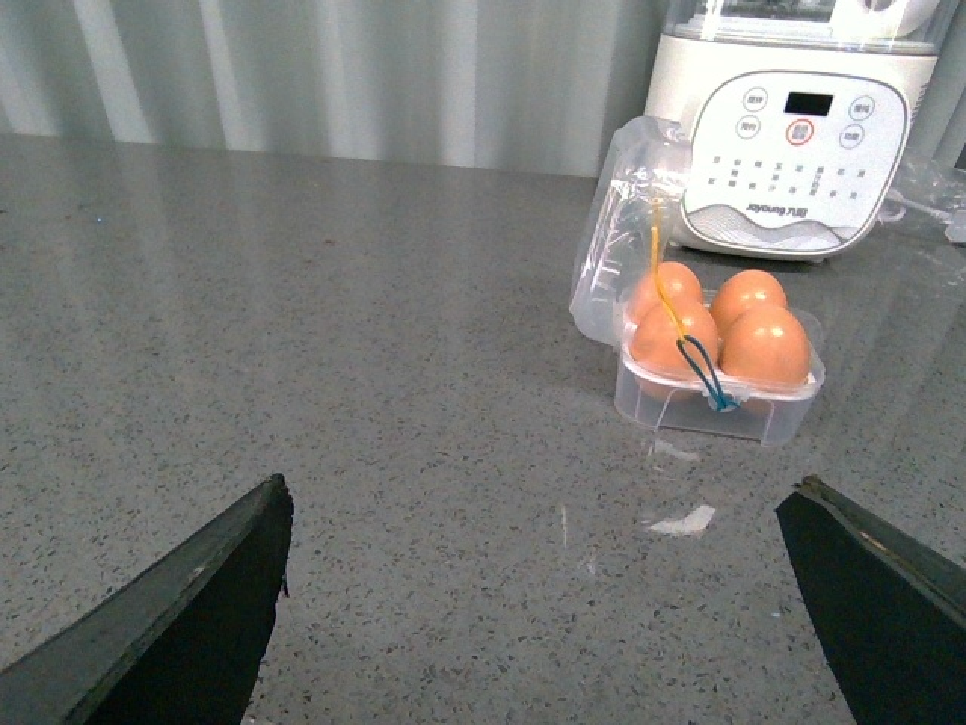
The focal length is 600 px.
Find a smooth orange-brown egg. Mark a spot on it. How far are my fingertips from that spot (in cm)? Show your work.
Where the fingertips would meet: pixel (535, 498), depth ≈ 10.2 cm
Smooth orange-brown egg: pixel (766, 343), depth ≈ 28.6 cm
Ahead = object depth − fingertip depth = 28.6 − 10.2 = 18.4 cm
Right of the fingertips ≈ 12.6 cm
Down from the fingertips ≈ -3.5 cm
Total distance = √(ahead² + right² + down²) = √(18.4² + 12.6² + (-3.5)²) = 22.6 cm
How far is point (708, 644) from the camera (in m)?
0.209
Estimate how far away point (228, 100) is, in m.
0.749
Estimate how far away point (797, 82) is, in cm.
42.9
